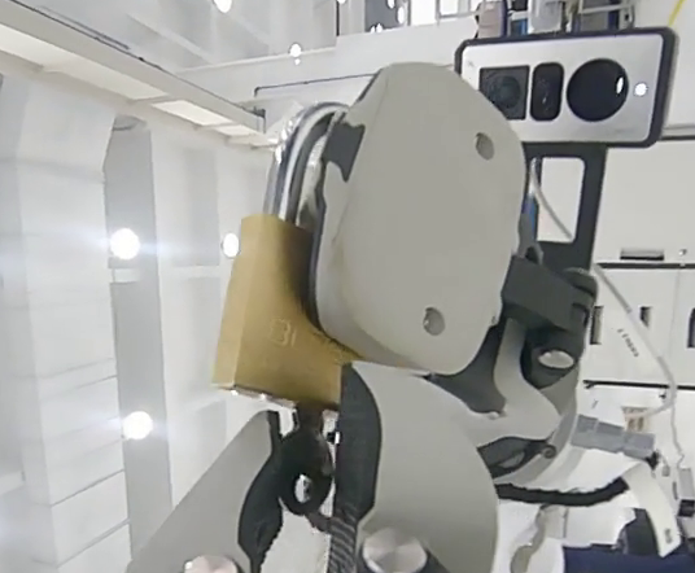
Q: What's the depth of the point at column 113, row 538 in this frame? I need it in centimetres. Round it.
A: 537 centimetres
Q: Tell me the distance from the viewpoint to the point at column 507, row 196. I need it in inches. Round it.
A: 9 inches
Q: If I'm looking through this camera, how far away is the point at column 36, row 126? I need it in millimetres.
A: 5031 millimetres
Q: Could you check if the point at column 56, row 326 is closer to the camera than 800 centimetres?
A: Yes
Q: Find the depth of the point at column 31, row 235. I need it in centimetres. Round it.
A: 495 centimetres
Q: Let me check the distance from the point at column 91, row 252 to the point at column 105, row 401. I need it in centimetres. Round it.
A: 135 centimetres
